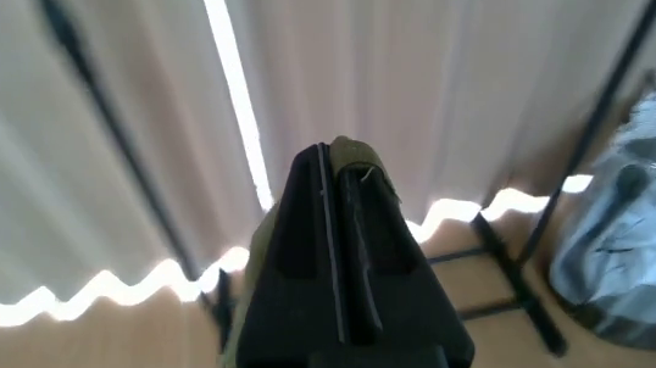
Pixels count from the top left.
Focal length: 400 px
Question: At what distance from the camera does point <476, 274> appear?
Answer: Its depth is about 105.7 cm.

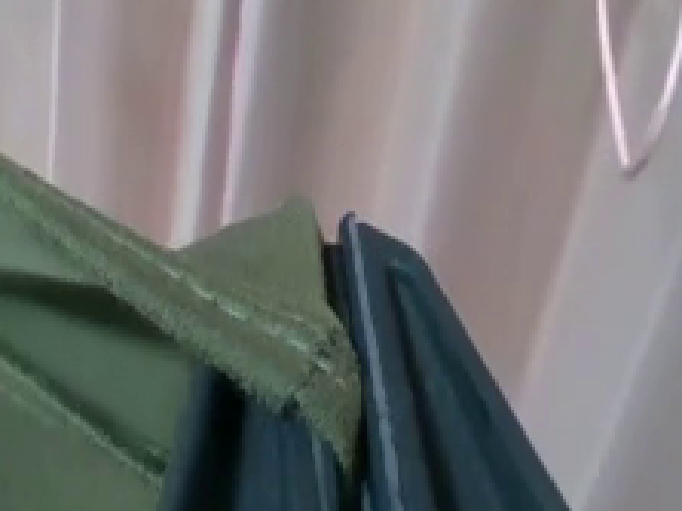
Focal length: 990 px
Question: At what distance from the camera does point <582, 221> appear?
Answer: Its depth is about 68.9 cm.

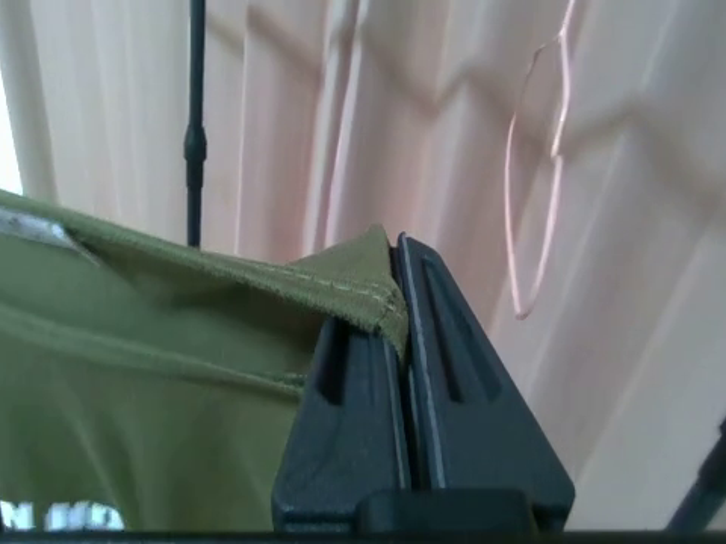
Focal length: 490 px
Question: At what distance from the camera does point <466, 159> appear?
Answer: Its depth is about 61.1 cm.

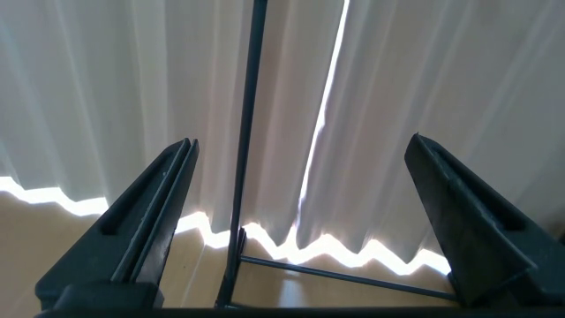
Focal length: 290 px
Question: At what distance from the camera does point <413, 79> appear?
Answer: Its depth is about 66.0 cm.

